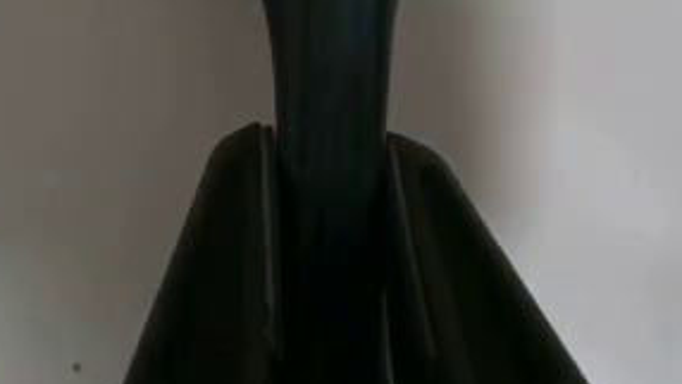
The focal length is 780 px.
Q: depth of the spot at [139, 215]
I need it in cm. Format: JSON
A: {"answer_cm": 14.9}
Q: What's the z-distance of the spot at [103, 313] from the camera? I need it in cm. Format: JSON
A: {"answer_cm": 15.1}
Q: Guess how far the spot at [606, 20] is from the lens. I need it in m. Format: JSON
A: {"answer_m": 0.162}
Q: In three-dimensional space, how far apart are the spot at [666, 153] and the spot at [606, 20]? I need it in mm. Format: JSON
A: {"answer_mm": 31}
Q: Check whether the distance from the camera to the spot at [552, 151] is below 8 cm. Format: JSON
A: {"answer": false}
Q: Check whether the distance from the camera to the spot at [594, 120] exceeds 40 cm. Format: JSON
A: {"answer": false}
